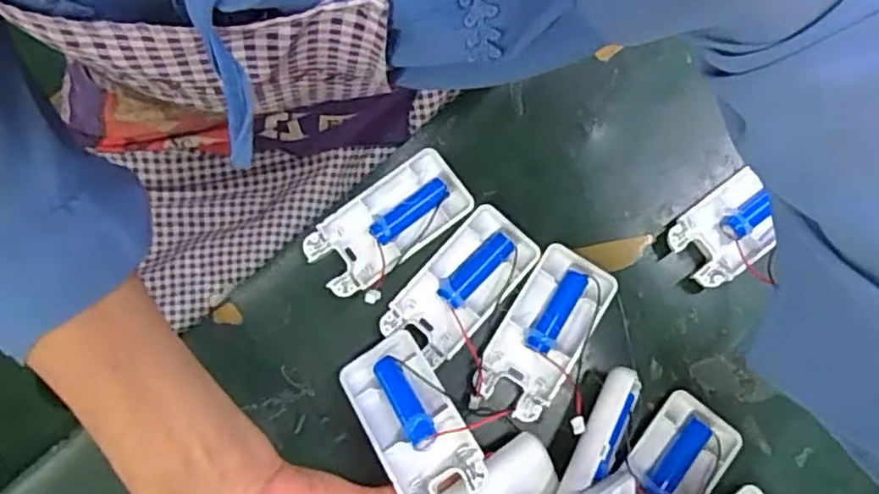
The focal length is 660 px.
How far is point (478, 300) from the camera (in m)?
0.371
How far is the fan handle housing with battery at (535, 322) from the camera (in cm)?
37.6
